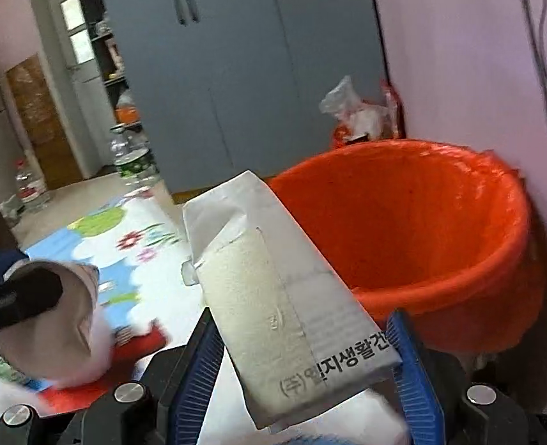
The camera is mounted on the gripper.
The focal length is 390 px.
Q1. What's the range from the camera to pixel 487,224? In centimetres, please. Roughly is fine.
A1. 35 cm

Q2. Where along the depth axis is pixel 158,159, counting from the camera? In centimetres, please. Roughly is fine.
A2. 197 cm

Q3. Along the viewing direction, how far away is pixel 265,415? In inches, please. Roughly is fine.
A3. 4 in

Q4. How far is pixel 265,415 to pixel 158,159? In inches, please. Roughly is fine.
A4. 79 in

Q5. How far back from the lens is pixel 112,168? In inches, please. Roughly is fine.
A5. 128 in

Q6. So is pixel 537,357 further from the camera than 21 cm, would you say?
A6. yes

